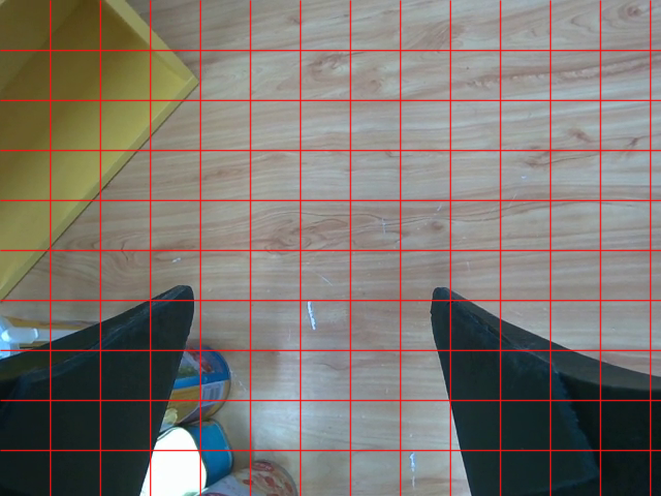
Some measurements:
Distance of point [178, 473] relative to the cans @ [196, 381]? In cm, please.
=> 7.3
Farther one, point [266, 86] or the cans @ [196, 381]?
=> point [266, 86]
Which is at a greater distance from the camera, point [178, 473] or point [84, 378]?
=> point [178, 473]
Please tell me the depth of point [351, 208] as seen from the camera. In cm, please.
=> 37.4
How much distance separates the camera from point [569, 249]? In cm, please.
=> 31.9
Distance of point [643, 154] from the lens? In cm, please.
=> 32.1
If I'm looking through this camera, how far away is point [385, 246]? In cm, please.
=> 35.8
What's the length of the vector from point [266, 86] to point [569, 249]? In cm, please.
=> 33.1
